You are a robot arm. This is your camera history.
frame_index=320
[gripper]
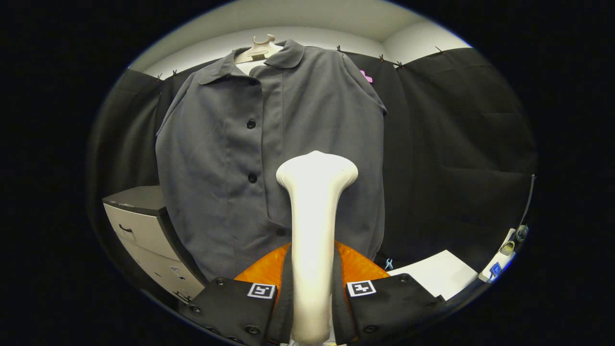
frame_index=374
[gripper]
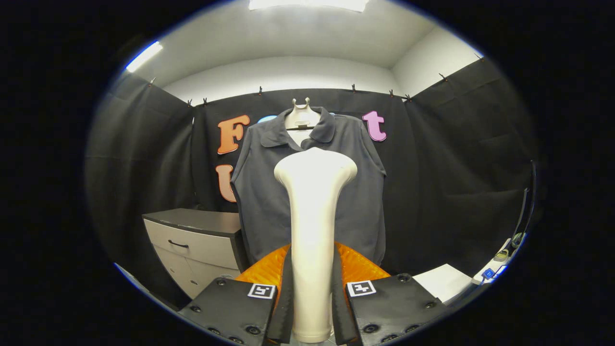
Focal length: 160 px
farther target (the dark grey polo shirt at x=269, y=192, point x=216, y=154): point x=216, y=154
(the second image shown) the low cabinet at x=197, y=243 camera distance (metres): 0.386
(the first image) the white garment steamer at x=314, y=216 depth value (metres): 0.126
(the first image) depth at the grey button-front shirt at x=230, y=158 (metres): 0.230
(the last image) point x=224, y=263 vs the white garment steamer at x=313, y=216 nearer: white garment steamer at x=313, y=216
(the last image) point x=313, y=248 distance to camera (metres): 0.105
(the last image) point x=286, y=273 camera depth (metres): 0.084
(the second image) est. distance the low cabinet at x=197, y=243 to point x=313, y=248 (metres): 0.514
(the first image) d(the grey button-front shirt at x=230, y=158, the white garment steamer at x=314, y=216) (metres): 0.185
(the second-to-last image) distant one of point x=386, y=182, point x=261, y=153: point x=386, y=182
